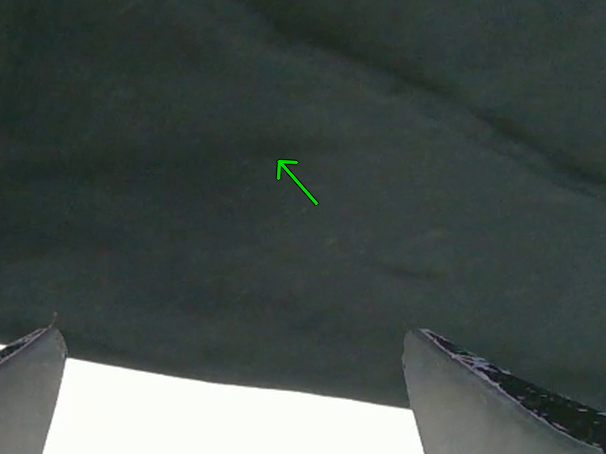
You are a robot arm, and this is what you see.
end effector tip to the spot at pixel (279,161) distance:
7.8 cm
